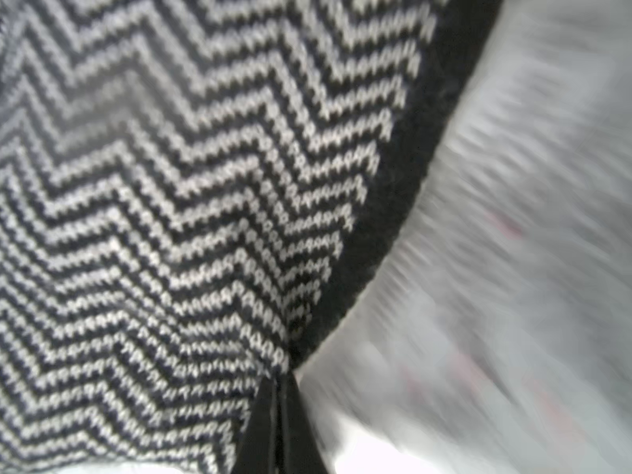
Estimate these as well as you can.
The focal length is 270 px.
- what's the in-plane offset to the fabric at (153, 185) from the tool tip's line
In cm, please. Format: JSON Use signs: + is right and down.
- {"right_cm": -3.5, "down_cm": -6.7}
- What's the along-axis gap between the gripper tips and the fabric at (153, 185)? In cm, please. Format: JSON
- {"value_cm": 0.9}
